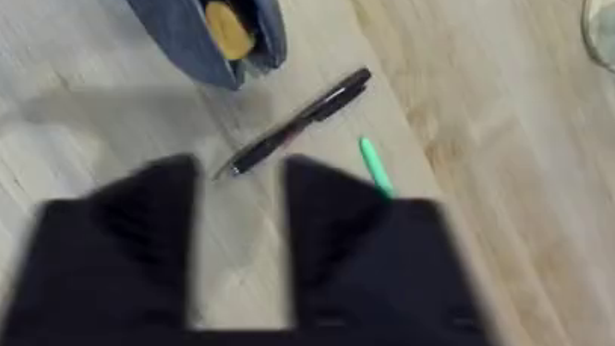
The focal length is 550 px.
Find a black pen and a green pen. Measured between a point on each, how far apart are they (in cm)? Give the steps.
Black pen: pixel (328, 105), depth: about 42.1 cm
Green pen: pixel (372, 160), depth: about 43.9 cm
Gap in the image plane: about 5.8 cm
Depth gap = 43.9 - 42.1 = 1.8 cm
Total distance = sqrt(gap in the image plane^2 + depth gap^2) = sqrt(5.8^2 + 1.8^2) = 6.1 cm
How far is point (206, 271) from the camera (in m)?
0.419
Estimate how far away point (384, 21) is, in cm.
43.2
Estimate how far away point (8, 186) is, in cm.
37.6
